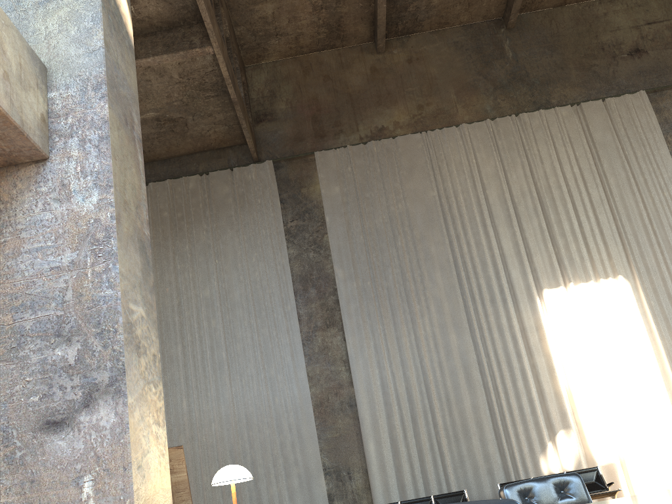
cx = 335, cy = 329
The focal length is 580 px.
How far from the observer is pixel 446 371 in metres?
11.6

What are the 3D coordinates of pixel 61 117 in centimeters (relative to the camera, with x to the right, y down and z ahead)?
(-178, -137, 373)

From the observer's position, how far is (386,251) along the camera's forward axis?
40.6 feet

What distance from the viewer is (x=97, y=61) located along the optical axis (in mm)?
3842

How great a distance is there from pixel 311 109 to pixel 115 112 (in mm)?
10634

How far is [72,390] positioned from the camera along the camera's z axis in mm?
3212

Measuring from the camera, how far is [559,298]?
11.9m

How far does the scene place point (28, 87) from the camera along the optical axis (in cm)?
354

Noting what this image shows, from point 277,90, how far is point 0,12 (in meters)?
11.3

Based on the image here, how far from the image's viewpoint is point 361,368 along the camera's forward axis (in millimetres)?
11751

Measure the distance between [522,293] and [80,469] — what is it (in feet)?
34.2

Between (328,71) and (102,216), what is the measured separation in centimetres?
1199

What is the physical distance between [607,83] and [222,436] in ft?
38.8

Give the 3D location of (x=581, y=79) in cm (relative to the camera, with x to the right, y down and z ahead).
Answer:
(574, -586, 1351)

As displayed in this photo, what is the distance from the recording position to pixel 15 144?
3.47 metres

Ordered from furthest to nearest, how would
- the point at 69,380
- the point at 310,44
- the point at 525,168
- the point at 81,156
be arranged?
the point at 310,44 → the point at 525,168 → the point at 81,156 → the point at 69,380

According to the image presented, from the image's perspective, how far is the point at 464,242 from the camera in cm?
1241

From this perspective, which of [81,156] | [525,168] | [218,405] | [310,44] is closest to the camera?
[81,156]

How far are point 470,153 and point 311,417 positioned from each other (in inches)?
270

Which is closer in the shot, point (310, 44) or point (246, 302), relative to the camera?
point (246, 302)

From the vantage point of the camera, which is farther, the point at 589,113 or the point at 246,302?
the point at 589,113

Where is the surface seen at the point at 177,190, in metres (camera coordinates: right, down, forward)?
(-3.62, -3.19, 13.18)

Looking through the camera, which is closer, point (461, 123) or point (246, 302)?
point (246, 302)
